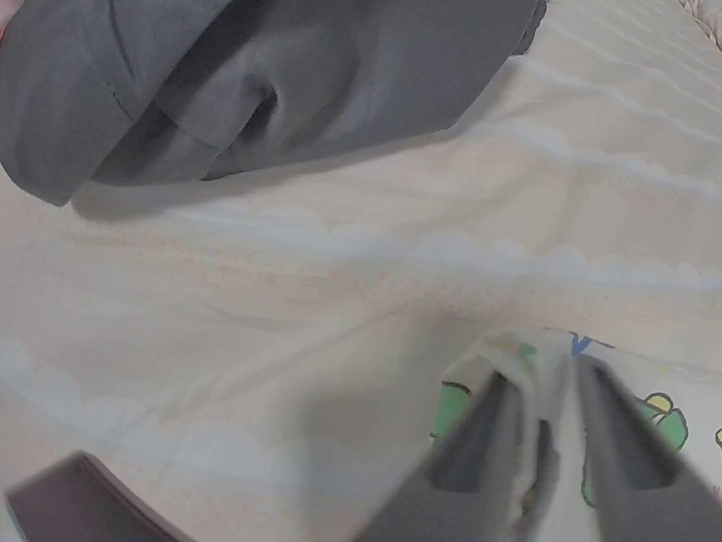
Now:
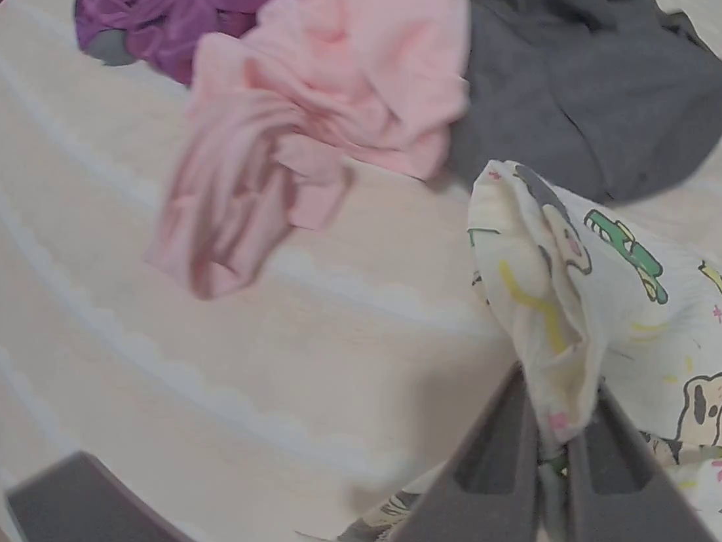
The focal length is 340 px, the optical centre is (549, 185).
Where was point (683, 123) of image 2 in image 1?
out of view
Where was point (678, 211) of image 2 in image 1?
[442, 172]
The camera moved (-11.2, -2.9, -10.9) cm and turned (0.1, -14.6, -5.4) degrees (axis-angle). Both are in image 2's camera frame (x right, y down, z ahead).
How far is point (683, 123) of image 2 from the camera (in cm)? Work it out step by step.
Match in image 1: out of view, so can't triangulate
Depth by eye ≈ 22.7 cm
